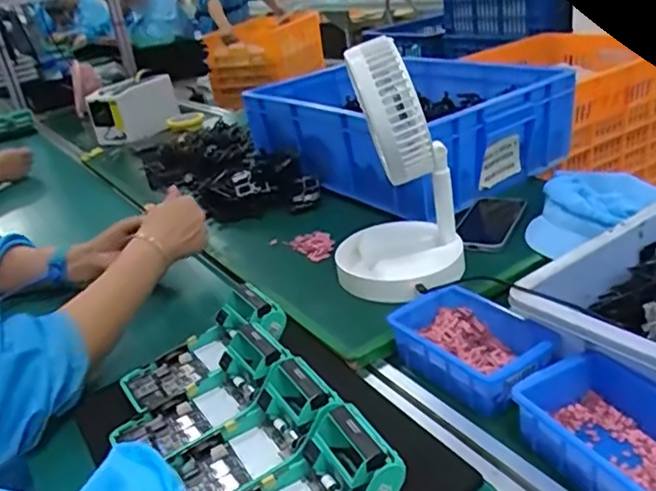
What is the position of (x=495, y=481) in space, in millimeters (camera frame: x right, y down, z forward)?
(131, 186, 476)

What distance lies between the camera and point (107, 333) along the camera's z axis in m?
0.741

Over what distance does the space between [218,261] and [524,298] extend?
0.451 meters

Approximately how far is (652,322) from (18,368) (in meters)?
0.576

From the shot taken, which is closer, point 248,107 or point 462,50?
point 248,107

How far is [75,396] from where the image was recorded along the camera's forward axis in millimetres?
615

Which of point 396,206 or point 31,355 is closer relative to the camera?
point 31,355

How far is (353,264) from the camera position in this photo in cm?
76.1

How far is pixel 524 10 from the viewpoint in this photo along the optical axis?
1.588m

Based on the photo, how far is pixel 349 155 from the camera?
90.3 centimetres

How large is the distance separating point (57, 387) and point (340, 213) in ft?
1.643

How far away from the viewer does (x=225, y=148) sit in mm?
1194

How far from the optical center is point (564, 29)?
1.497 m

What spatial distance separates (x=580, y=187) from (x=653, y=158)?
73.1cm

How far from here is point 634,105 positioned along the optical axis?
4.145 ft

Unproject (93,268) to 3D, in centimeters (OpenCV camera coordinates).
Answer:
(-32.4, 3.2, 83.7)

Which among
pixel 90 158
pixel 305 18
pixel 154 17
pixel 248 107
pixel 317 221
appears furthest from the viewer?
pixel 305 18

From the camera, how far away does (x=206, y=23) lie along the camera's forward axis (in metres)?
2.342

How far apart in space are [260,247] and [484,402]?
463 mm

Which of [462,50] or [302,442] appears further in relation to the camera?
[462,50]

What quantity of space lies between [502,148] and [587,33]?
77.6 centimetres

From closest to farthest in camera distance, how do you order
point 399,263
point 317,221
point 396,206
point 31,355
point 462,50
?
1. point 31,355
2. point 399,263
3. point 396,206
4. point 317,221
5. point 462,50

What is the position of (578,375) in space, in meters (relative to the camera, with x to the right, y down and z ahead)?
(0.213, 0.111, 0.515)
